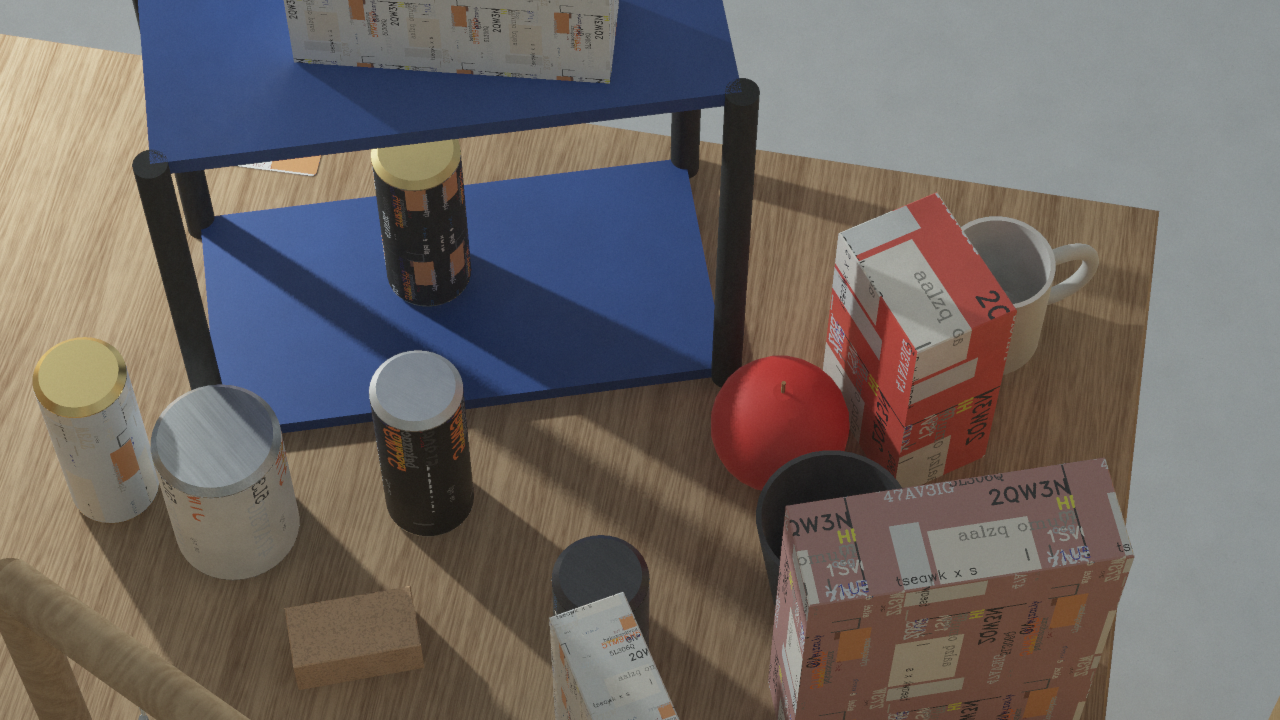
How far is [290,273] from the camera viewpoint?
5.679 ft

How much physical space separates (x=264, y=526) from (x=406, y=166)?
0.226m

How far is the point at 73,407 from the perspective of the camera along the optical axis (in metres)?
1.536

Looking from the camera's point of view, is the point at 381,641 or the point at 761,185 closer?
the point at 381,641

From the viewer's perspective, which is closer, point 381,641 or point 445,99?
point 445,99

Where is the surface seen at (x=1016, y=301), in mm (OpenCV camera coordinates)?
(237, -37, 1730)

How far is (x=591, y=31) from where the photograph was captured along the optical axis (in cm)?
142.3

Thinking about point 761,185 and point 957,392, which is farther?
point 761,185

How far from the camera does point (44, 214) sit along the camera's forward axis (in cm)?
176.7

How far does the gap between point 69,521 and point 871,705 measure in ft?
1.642

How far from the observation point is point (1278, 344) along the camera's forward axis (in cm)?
273.5

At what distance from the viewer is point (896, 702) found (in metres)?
1.506

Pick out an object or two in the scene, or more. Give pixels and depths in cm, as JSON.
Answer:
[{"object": "can", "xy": [423, 220], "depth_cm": 163.3}]

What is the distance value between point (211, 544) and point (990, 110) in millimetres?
1484

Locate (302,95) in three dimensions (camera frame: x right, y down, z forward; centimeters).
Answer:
(-17.9, -14.0, 145.6)

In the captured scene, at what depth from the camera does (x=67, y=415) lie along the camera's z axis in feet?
5.044

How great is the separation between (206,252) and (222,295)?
35 mm

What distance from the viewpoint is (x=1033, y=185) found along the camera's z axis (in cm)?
283.6
